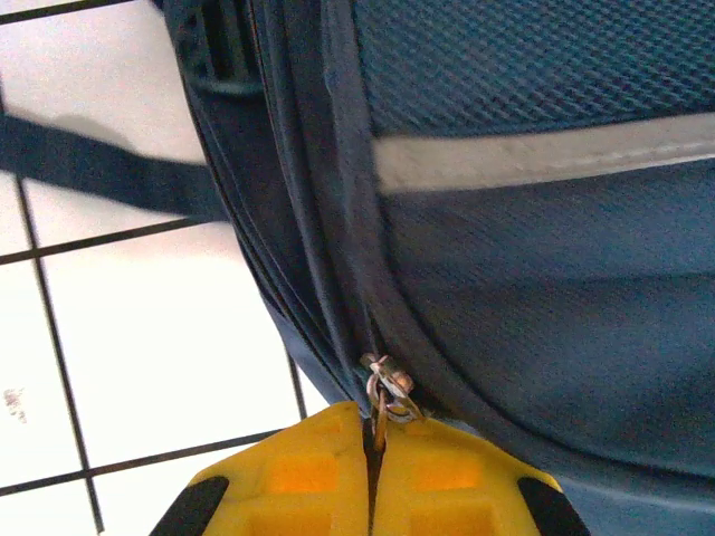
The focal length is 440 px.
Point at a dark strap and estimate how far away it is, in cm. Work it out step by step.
Location: (101, 168)
Edge pixels: (106, 198), (119, 147)
Size in the image = sqrt((119 - 106)**2 + (198 - 147)**2) = 53 px
Actual size ~ 2.3 cm
Distance from the camera = focal length * actual size / size in the image = 440 * 2.3 / 53 = 19.1 cm
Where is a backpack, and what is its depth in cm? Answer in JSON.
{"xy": [536, 279], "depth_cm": 7.9}
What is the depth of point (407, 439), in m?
0.08
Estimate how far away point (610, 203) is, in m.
0.07
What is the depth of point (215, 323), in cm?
19.4
